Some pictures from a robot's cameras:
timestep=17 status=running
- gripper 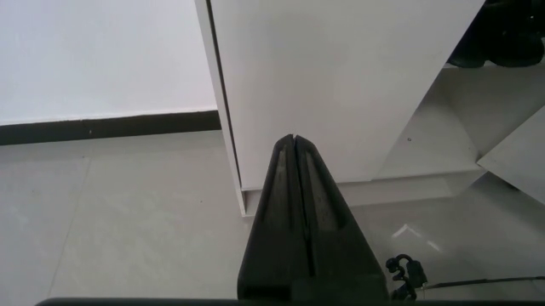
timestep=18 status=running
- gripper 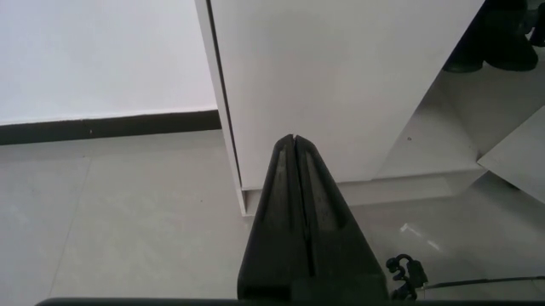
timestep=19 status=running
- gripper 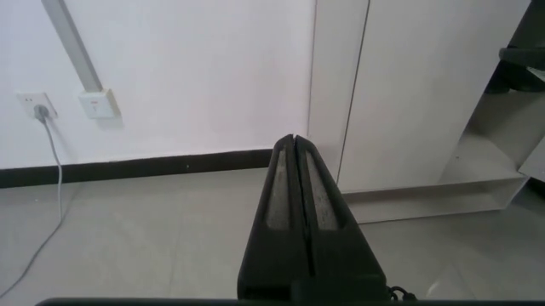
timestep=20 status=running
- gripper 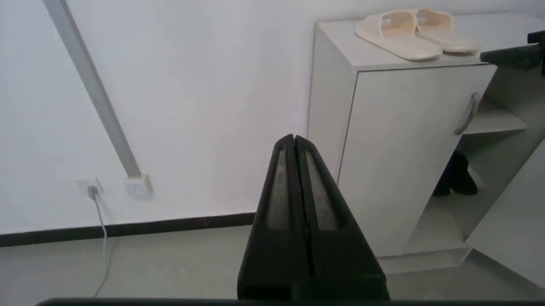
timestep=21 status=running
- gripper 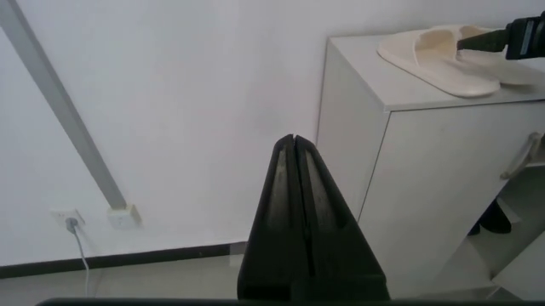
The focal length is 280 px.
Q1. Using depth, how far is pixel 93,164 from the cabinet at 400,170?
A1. 0.706 meters

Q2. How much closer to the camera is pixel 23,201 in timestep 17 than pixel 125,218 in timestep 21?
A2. 0.156 meters

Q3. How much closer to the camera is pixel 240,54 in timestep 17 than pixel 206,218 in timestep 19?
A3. 0.492 meters

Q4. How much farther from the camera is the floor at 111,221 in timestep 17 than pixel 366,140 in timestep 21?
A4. 0.192 meters

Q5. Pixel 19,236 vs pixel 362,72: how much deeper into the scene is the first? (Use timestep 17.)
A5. 0.274 meters

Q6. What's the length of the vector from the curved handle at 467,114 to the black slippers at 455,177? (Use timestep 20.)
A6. 0.343 meters

